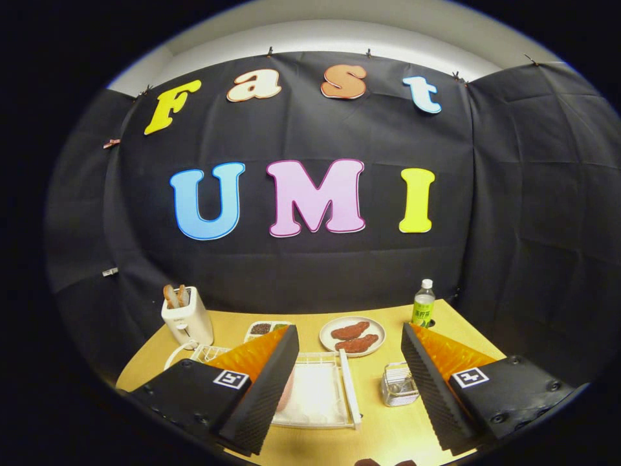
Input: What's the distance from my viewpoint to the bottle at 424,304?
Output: 48.3 centimetres
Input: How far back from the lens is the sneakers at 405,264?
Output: I don't see the sneakers anywhere in the frame.
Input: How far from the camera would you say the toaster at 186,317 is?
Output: 46.8 centimetres
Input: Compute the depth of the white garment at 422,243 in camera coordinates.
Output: I can't find the white garment in this picture.
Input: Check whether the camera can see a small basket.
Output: yes
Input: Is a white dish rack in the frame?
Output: yes
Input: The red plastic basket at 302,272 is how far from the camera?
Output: This photo doesn't show any red plastic basket.
